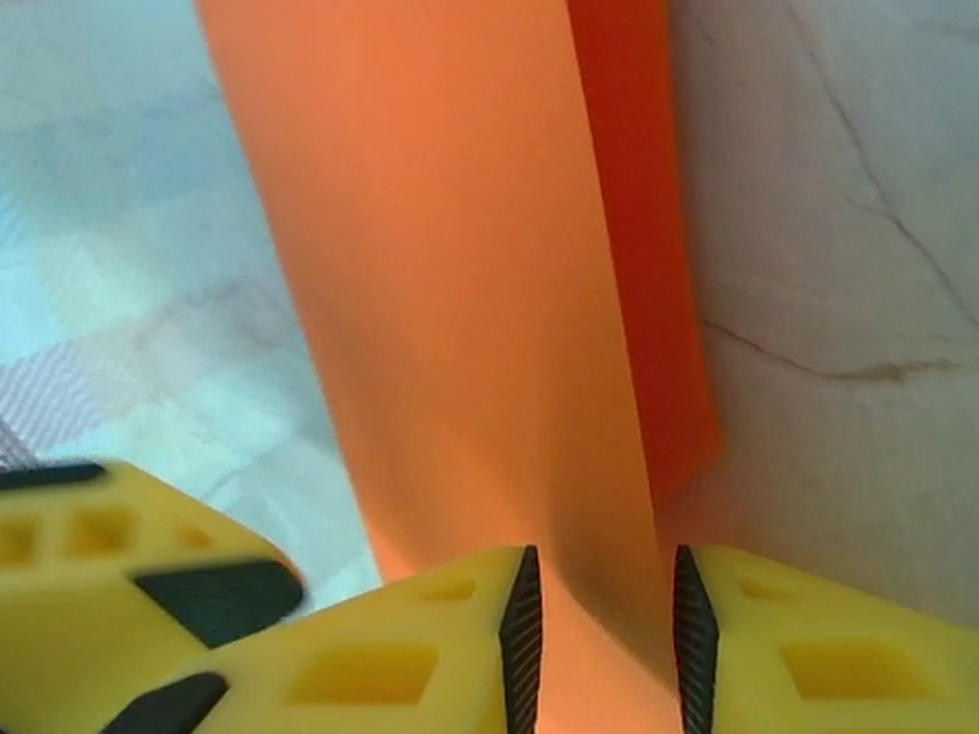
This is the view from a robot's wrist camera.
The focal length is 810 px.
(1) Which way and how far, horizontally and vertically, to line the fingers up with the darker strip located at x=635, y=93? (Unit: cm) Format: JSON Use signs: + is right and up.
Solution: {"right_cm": 0.2, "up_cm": 5.4}
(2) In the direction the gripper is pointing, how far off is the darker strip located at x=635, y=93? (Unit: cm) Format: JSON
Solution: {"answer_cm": 0.9}
